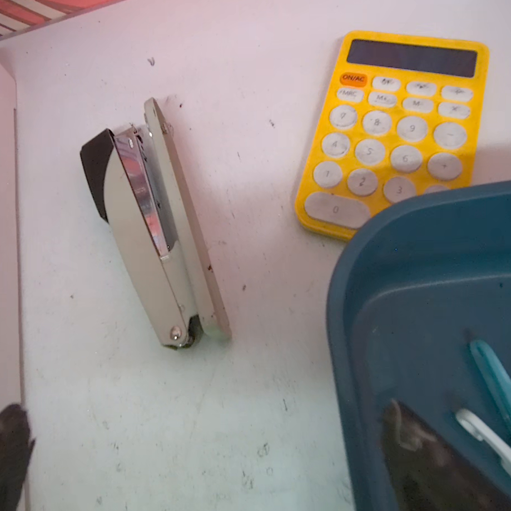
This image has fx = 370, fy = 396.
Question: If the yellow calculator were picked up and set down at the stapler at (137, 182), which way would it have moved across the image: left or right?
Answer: Left.

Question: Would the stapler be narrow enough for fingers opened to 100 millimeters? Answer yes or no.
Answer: Yes.

